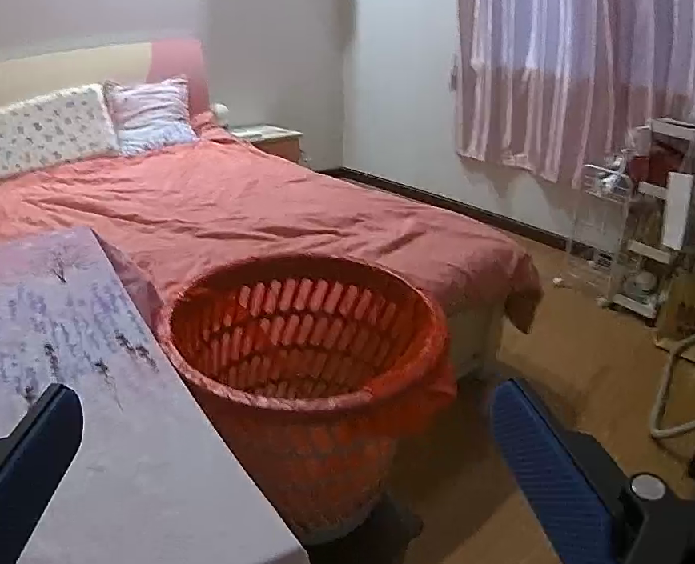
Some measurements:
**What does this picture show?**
It shows a bedroom seen from a gripper camera, with an openwork basket in front of a bed.

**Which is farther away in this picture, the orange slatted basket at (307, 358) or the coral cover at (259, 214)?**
It's the coral cover.

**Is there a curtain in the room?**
Yes, a striped curtain hangs on the right side of the room.

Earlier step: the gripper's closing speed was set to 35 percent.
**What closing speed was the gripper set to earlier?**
35 percent

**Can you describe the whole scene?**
A bed with a pinkish-red cover and two pillows stands behind a red-orange basket, and a table with a lavender-patterned cloth is at the left. A striped curtain and a shelf rack are at the right, above a brown floor. Two blue gripper fingers show at the bottom edges.

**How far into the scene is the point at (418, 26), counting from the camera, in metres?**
It's 2.69 m away.

